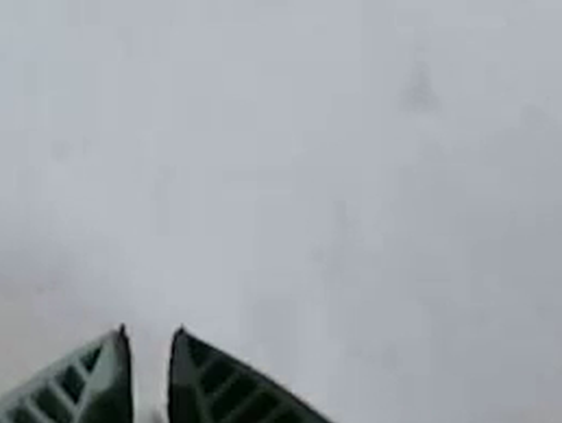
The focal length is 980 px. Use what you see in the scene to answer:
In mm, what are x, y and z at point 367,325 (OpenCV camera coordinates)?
(14, 19, 169)

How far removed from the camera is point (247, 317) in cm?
17.0

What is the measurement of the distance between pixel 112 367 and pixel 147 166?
2.30 inches

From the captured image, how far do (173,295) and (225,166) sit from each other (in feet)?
0.081

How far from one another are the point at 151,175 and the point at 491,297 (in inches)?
2.45

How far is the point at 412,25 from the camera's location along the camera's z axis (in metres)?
0.189

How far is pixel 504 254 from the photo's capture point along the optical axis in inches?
6.97

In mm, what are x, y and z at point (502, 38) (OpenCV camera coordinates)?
(42, -33, 192)

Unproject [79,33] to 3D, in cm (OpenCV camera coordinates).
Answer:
(-3.7, -3.3, 17.8)

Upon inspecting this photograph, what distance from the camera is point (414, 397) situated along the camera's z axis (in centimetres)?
16.6

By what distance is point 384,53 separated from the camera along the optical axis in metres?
0.186

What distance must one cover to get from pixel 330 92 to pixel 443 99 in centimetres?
2.1

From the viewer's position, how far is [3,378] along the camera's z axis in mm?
159

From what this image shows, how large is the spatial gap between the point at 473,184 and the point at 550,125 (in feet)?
0.065

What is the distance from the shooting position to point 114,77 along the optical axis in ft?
0.577

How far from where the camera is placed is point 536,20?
19.4cm

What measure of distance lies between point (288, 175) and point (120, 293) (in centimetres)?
3.6

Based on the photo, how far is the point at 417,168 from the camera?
18.0cm
